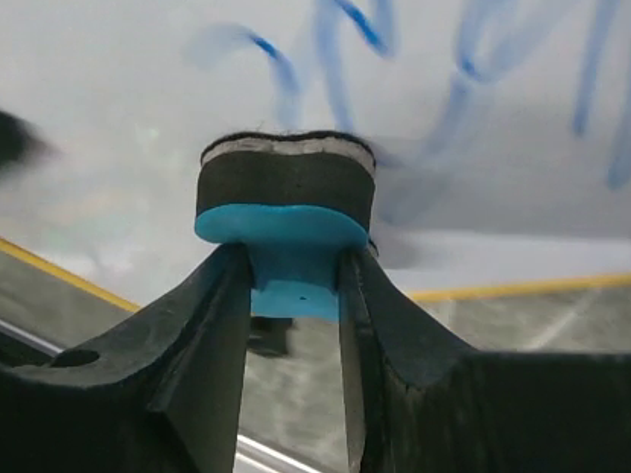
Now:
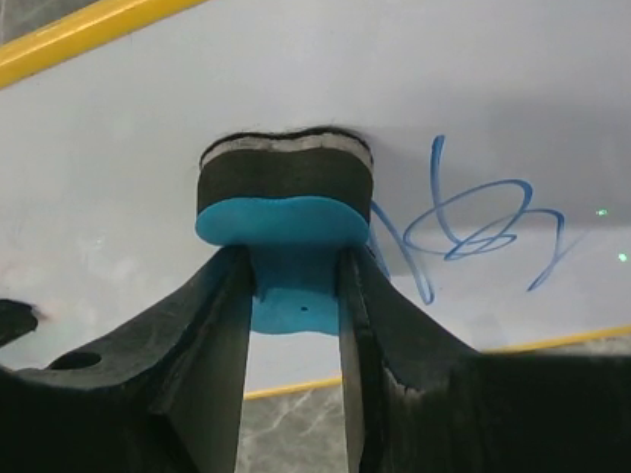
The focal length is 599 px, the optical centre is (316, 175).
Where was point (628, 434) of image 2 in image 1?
on the gripper
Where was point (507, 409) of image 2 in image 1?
on the gripper
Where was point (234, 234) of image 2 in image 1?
on the gripper
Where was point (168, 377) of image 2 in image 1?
on the gripper
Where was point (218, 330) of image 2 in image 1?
on the gripper
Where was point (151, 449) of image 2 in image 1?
on the gripper
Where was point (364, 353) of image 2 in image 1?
on the gripper
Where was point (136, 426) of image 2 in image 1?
on the gripper
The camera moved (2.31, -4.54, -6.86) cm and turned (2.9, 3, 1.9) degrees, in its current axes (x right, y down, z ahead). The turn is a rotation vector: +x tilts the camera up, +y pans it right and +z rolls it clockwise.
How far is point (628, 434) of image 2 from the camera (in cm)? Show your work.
In image 1: it moves with the camera, so can't triangulate
Depth by eye ≈ 3.1 cm
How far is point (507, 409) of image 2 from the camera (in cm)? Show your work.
In image 1: it moves with the camera, so can't triangulate
Depth by eye ≈ 3.2 cm
